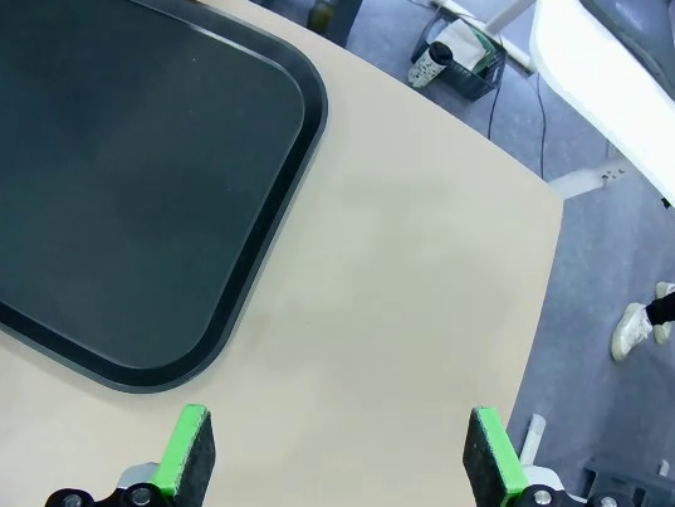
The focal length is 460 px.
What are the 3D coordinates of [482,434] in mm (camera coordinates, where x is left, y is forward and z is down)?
(-39, 112, 49)

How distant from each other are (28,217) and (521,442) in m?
1.503

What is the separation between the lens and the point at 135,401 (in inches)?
10.02

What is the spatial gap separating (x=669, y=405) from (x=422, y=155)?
2128 millimetres

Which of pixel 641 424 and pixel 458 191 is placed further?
pixel 641 424

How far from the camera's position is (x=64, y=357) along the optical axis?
231mm

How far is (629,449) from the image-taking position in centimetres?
151.1

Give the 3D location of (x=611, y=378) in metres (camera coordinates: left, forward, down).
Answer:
(-1.089, 1.521, 0.479)

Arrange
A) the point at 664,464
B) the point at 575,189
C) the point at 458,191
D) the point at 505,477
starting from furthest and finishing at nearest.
1. the point at 664,464
2. the point at 575,189
3. the point at 458,191
4. the point at 505,477

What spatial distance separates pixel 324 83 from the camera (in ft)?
1.105

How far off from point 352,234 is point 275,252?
2.25 inches

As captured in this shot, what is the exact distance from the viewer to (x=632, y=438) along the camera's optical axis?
152.5 cm

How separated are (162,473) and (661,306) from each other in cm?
198.3

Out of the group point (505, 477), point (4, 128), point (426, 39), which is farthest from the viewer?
point (426, 39)

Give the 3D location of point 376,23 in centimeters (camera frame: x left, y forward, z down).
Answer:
(-13.2, 143.7, -80.2)

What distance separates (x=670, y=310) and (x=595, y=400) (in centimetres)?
49.7

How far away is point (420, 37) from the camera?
1.483 meters

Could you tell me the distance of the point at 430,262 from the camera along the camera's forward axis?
0.340m

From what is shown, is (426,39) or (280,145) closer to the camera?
(280,145)

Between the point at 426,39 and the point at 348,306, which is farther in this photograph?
the point at 426,39

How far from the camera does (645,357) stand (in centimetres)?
161.8

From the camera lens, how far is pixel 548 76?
1.454ft

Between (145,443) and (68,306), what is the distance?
0.099 metres
